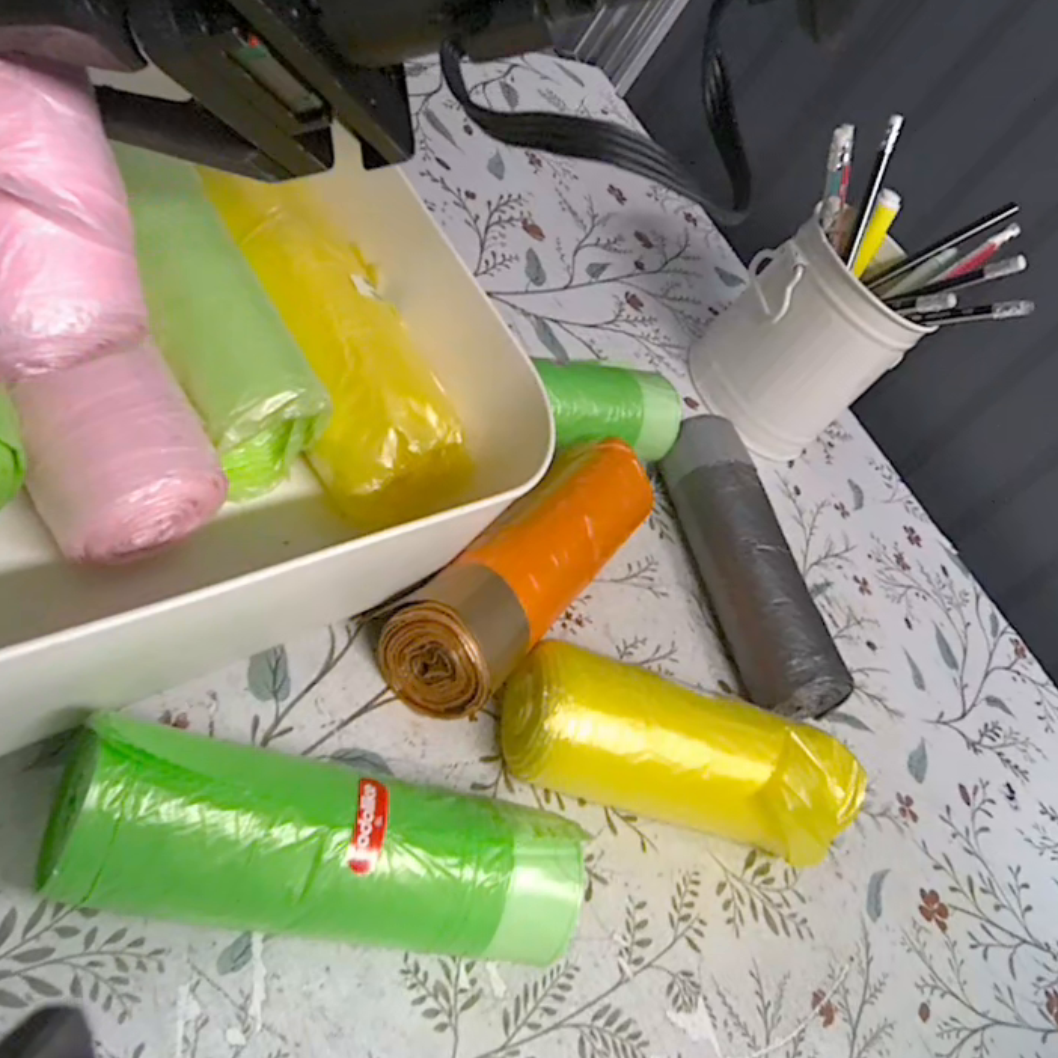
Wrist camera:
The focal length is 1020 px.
Longest visible extent of the green roll at pixel (192, 828)? Measure in centimetres. Round it.
~14 cm.
Depth of the orange roll at pixel (463, 626) from the viewer? Measure in centimetres. Round it.
~33 cm.
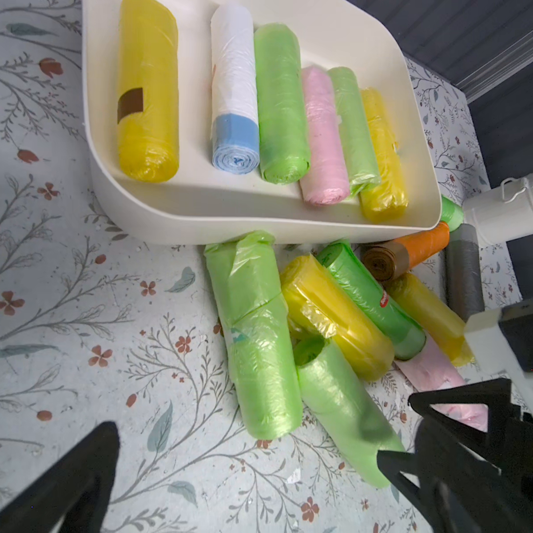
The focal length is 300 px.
Depth of the small yellow roll at pixel (147, 74) from the viewer? Measure in centimetres. Round it.
~22 cm.
